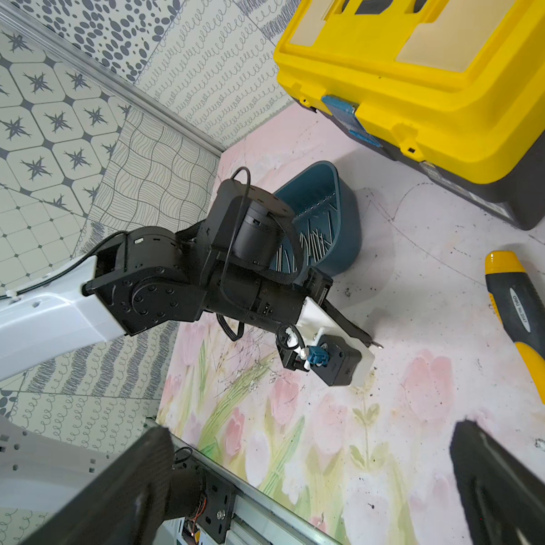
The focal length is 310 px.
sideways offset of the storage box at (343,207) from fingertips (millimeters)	42 to the right
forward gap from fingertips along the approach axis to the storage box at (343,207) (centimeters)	33
